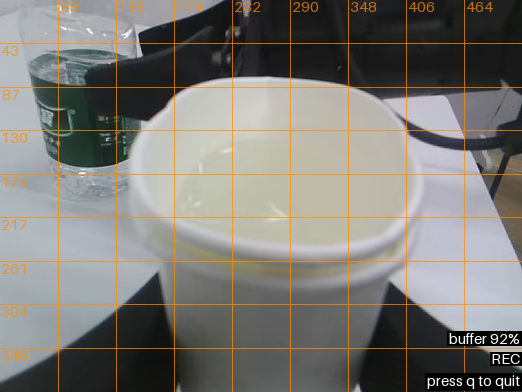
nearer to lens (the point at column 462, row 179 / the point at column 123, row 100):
the point at column 123, row 100
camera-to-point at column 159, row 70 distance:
18 centimetres
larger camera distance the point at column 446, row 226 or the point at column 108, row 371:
the point at column 446, row 226
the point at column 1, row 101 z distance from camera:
33 centimetres
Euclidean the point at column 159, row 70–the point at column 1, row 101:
23 centimetres
